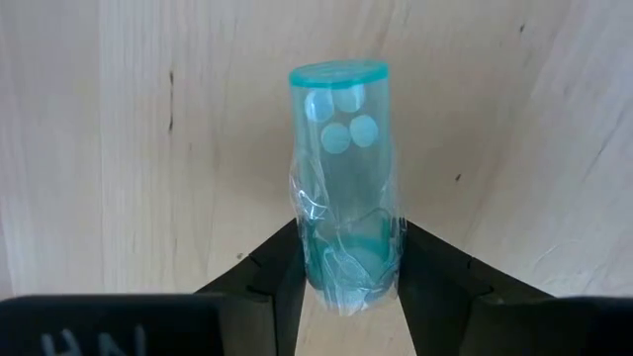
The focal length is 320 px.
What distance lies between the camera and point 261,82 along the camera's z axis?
104mm

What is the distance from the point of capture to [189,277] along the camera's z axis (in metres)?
0.135

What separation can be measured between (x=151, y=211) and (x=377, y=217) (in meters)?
0.091

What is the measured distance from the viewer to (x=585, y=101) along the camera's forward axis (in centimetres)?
9.3

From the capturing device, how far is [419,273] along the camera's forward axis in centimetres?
8.0

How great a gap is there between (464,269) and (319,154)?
0.141 ft

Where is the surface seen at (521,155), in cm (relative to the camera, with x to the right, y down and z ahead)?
(6.4, -0.8, 10.1)

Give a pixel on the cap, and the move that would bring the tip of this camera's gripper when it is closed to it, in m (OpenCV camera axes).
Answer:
(346, 267), offset (-0.003, 0.005, -0.022)

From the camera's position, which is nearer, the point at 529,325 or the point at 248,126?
the point at 529,325

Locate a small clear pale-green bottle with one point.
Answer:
(345,159)

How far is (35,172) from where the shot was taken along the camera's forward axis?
0.127 metres

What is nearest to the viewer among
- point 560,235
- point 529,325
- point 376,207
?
point 529,325

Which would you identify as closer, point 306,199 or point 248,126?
point 306,199

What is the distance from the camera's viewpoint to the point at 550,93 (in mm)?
94

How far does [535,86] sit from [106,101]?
0.464 ft

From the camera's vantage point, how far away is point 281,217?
11.9 centimetres

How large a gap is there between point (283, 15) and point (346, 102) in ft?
0.129

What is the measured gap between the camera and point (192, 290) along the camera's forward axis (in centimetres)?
13.7

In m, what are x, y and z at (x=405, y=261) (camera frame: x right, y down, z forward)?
(0.024, 0.022, 0.089)
